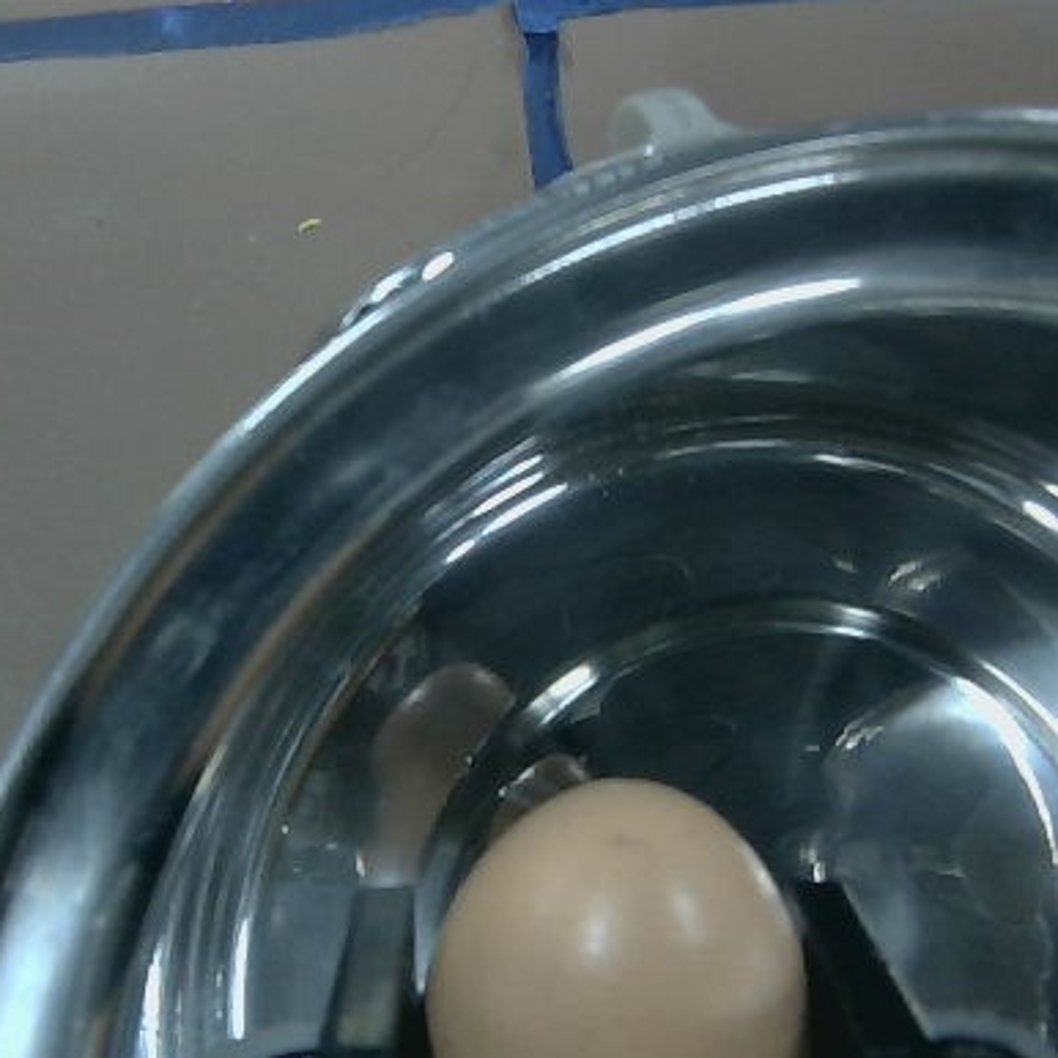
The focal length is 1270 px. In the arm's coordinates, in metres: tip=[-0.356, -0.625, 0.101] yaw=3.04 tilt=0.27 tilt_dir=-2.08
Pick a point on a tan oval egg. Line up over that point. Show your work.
Tan oval egg: at (615, 1004)
Going straight down, the gripper lands at: (596, 965)
Gap right in the picture ~ -0.004 m
Gap up in the picture ~ 0.004 m
Picture right, in the arm's axes = (cos(yaw), sin(yaw)) = (cos(3.04), sin(3.04)) = (-0.995, 0.101)
Picture up, in the arm's axes = (-sin(yaw), cos(yaw)) = (-0.101, -0.995)
Move = gap right * picture right + gap up * picture up = -0.004 * (-0.995, 0.101) + 0.004 * (-0.101, -0.995) = (0.004, -0.004) m
Target = tip + move = (-0.356, -0.625) + (0.004, -0.004) = (-0.352, -0.629) m
Length of the move = sqrt(0.004**2 + (-0.004)**2) = 0.006 m
Already lined up (within 0.02 m)? 0.006 < 0.02, so yes
